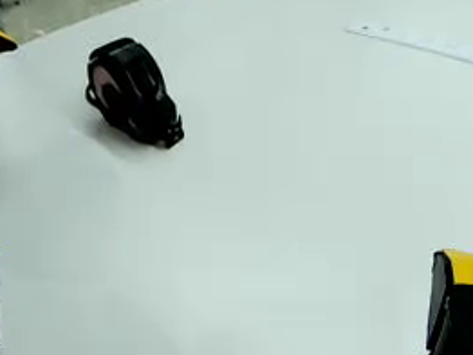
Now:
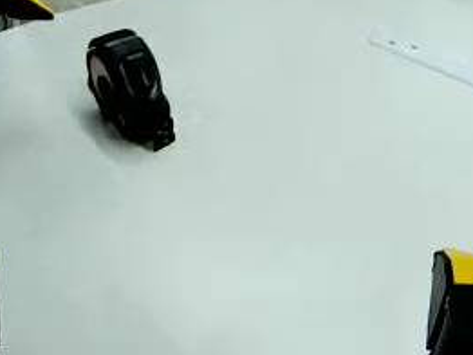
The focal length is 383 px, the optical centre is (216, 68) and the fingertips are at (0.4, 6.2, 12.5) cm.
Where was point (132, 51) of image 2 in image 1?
[135, 57]
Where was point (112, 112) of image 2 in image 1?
[121, 117]
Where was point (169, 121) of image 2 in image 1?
[177, 120]
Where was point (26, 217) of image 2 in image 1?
[34, 229]
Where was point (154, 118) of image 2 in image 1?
[161, 118]
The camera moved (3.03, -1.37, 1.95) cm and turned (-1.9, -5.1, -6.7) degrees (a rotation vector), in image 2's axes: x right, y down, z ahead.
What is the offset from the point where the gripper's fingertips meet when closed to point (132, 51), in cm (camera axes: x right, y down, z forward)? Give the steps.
Match in image 1: (135, 57)
Lens distortion: small
Corrected for the turn = (135, 57) rotated by (1.9, 5.1, 6.7) degrees = (172, 37)
Shift in x = 172 - 132 = 40 px
Pixels from centre = 172 - 216 = -44 px
Depth = (focal length · move right - pixels from centre · move ahead) / shift = (383 · 3.03 - (-44) · 1.95) / 40 = (1160.49 - (-85.8)) / 40 = 1246.29 / 40 = 31.2 cm
Right of the camera ≈ -7.0 cm
Down from the camera ≈ -1.4 cm
Offset = (right, down, depth) - fingertips = (-7.0, -1.4, 31.2) - (0.4, 6.2, 12.5) = (-7.4, -7.6, 18.7) cm
Would the fingertips close on that exact spot? no
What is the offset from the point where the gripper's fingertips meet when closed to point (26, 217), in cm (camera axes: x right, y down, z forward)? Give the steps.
Match in image 1: (34, 229)
Lens distortion: too large to triangulate
Depth by eye ≈ 24.5 cm
Right of the camera ≈ -14.2 cm
Down from the camera ≈ 11.1 cm
Offset = (right, down, depth) - fingertips = (-14.2, 11.1, 24.5) - (0.4, 6.2, 12.5) = (-14.6, 4.9, 12.0) cm
Would the fingertips close on that exact spot? no
